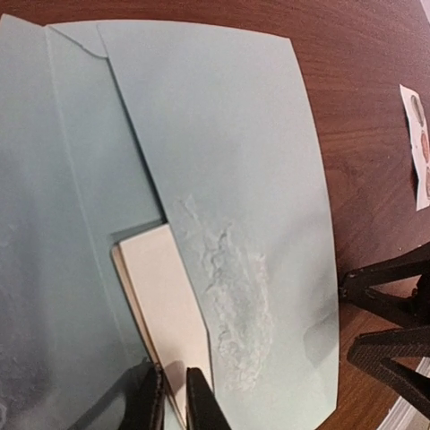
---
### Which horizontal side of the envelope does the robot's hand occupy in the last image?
right

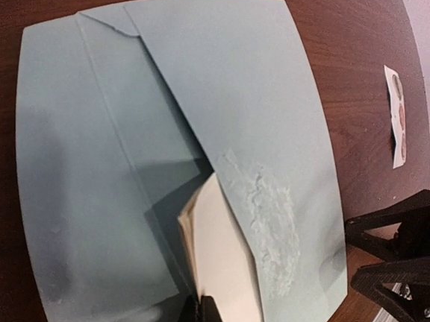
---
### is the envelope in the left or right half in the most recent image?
left

